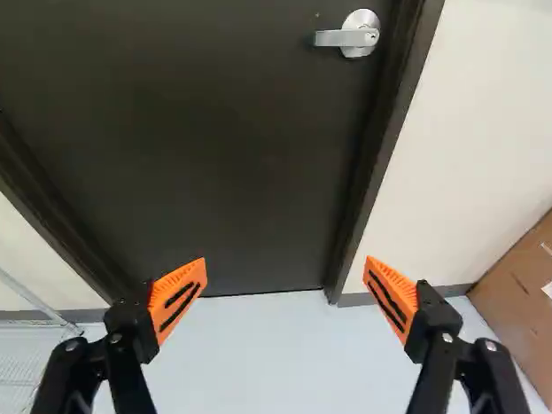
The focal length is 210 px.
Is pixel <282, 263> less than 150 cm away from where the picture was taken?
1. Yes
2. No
1.
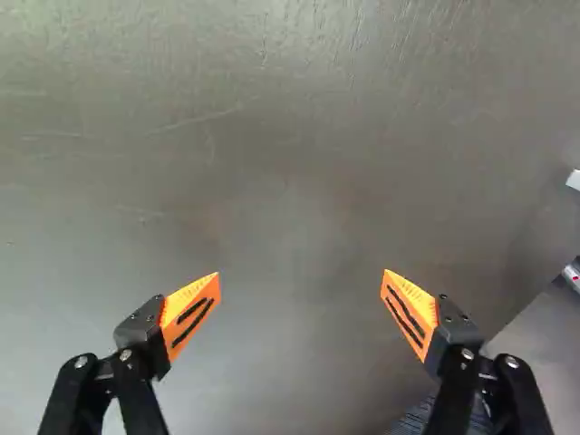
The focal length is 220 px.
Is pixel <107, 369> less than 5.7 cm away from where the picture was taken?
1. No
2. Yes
1.
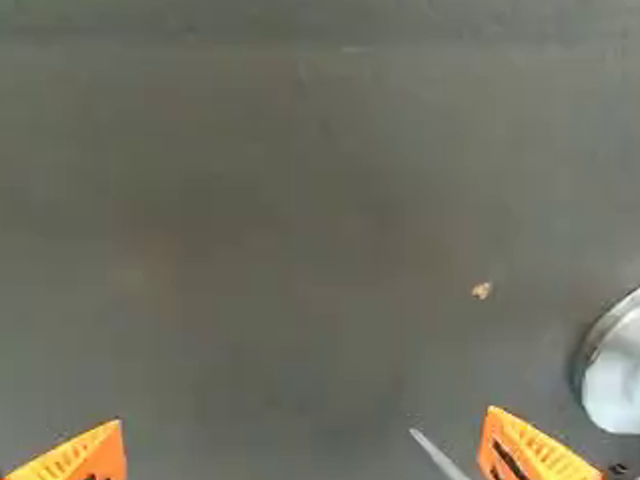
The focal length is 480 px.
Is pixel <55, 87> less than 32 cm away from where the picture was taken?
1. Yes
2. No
1.
